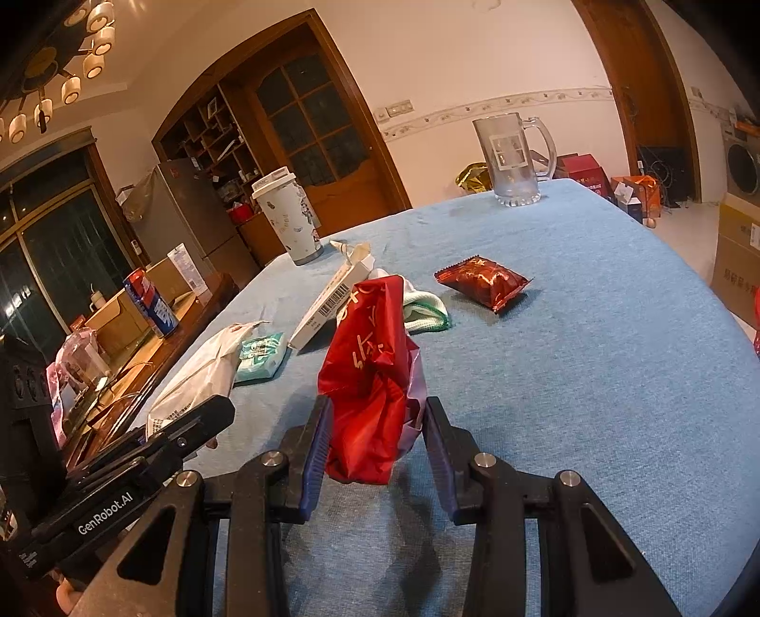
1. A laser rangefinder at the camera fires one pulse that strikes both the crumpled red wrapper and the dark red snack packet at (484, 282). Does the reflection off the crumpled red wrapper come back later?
no
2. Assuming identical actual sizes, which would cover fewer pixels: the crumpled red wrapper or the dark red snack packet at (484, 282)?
the dark red snack packet
